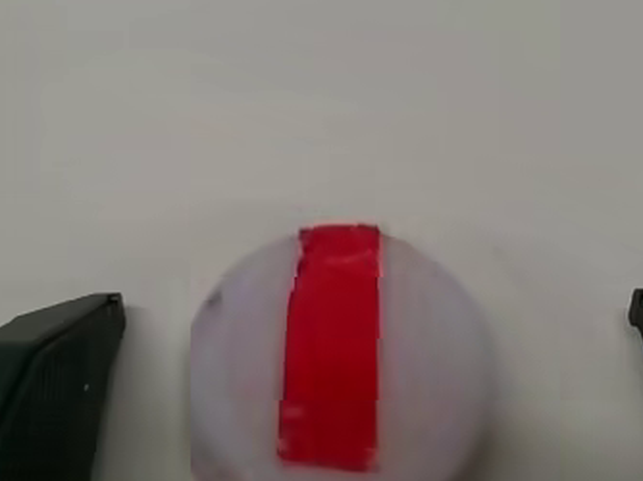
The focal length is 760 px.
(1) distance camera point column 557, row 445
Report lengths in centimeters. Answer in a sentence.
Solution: The depth at point column 557, row 445 is 9.1 centimetres.
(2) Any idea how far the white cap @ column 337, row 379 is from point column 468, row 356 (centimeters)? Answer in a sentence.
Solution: Measured point to point, the white cap @ column 337, row 379 and point column 468, row 356 are 1.8 centimetres apart.
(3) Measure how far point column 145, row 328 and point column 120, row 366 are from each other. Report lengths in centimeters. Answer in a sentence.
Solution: As the crow flies, point column 145, row 328 to point column 120, row 366 is 0.6 centimetres.
